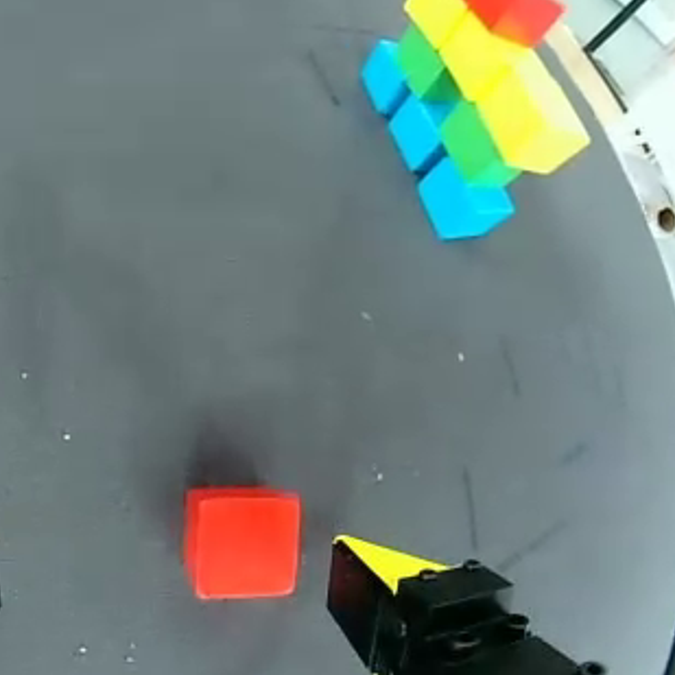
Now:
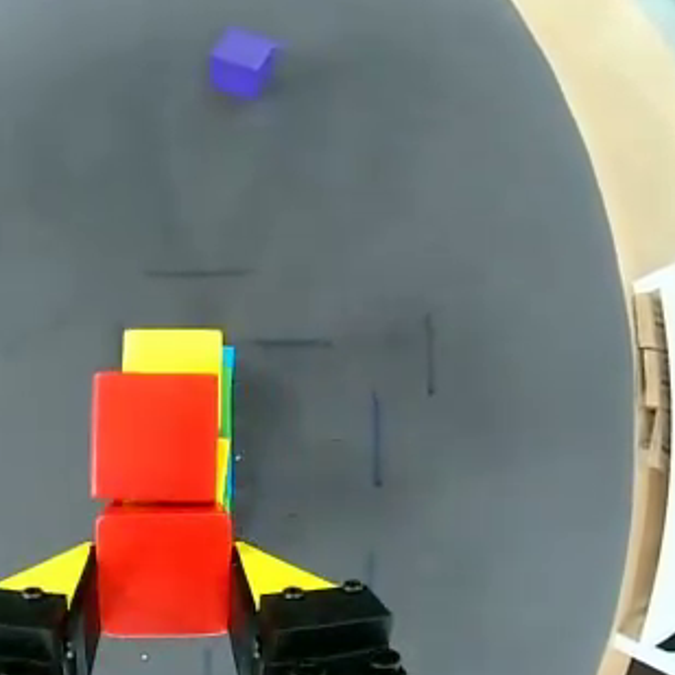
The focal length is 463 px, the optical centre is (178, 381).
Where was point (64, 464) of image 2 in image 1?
[312, 153]
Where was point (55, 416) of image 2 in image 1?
[284, 114]
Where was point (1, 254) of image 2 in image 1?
[161, 8]
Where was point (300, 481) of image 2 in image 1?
hidden
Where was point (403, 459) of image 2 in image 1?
hidden
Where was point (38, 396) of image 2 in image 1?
[258, 99]
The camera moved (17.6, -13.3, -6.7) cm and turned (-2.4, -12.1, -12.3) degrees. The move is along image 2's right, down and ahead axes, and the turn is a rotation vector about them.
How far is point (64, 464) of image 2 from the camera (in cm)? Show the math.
In image 1: (312, 153)
Lens distortion: too large to triangulate
Depth by eye ≈ 22.8 cm
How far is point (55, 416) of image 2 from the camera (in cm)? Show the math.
In image 1: (284, 114)
Lens distortion: too large to triangulate
Depth by eye ≈ 23.1 cm
